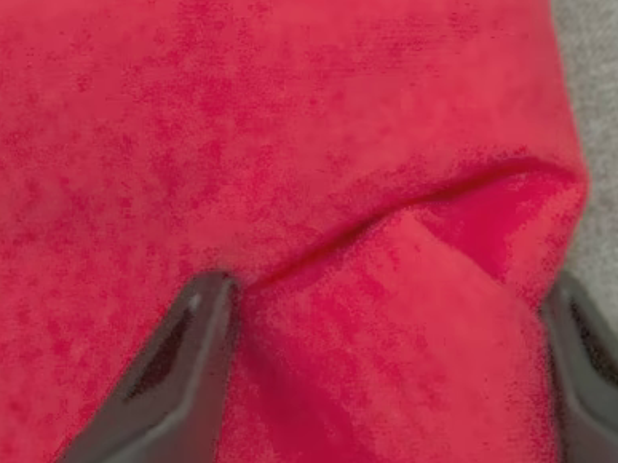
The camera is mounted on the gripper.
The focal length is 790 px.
Tell me the distance from the camera to the surface at 510,55. -> 10.0 centimeters
The surface at 438,240 is how far from the camera? -> 9.5 centimeters
At what distance from the camera does the surface at 414,278 appear? -> 9.3 centimeters
Compute the depth of the surface at 454,225 in camera coordinates. -> 9.9 centimeters
In this picture, how far from the camera is the surface at 388,375? -> 9.0 centimeters
